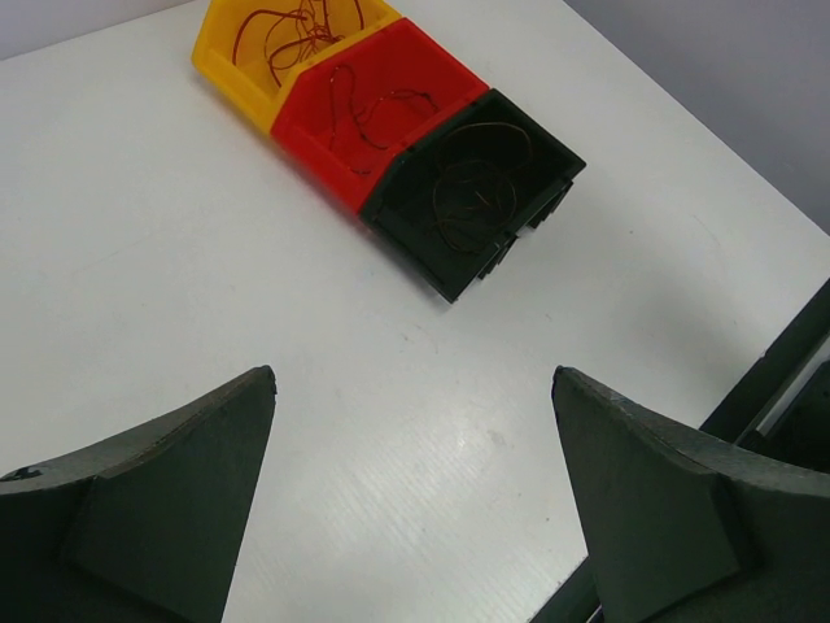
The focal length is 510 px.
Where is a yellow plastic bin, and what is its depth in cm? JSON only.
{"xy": [254, 44], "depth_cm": 52.6}
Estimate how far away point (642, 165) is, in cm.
59.4
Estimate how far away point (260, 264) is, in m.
0.458
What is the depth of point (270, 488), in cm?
38.4
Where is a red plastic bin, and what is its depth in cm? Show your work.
Location: (353, 113)
Edges: (304, 166), (436, 43)
Apparent span = √((436 − 304)² + (166 − 43)²) = 180 px
Actual span ≈ 18.3 cm
Depth = focal length × actual span / apparent span = 510 × 18.3 / 180 = 51.9 cm
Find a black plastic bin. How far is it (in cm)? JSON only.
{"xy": [450, 204], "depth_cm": 51.6}
